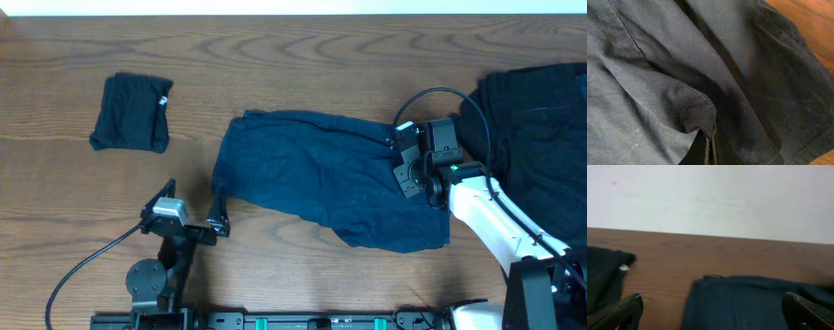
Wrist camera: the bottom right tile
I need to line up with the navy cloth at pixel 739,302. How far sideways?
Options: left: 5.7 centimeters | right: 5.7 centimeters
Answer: right: 5.7 centimeters
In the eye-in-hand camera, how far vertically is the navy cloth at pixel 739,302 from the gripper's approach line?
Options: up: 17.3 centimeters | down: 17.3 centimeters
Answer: down: 17.3 centimeters
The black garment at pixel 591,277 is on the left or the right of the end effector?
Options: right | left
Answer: left
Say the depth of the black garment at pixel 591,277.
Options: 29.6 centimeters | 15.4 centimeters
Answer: 29.6 centimeters
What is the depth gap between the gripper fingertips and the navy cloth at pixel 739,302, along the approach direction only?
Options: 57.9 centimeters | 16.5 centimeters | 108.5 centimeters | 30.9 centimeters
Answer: 16.5 centimeters
